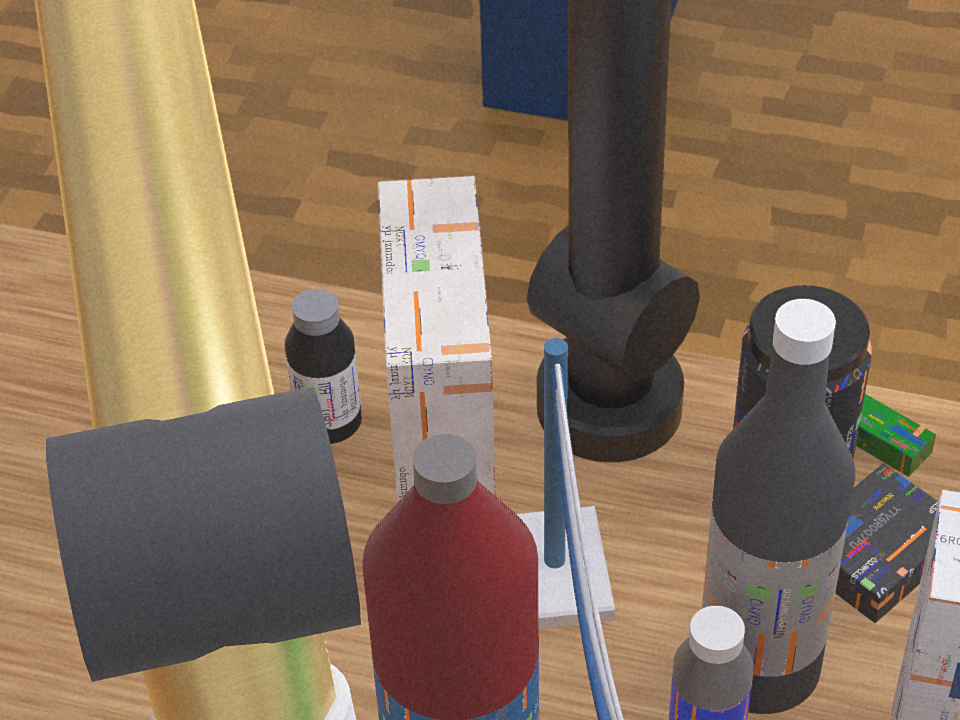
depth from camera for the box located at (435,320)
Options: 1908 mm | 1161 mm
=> 1161 mm
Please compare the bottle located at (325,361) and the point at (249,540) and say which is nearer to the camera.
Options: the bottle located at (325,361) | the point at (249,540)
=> the point at (249,540)
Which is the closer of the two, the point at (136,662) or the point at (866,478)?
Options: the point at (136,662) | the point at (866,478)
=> the point at (136,662)
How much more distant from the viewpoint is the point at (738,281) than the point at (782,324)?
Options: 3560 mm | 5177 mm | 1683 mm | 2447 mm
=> 1683 mm
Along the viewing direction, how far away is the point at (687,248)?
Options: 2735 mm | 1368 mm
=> 2735 mm
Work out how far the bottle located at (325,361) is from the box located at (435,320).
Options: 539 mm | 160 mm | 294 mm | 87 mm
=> 160 mm
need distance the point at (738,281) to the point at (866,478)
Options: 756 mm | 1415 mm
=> 1415 mm
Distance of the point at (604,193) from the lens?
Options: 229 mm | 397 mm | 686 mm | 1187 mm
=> 1187 mm
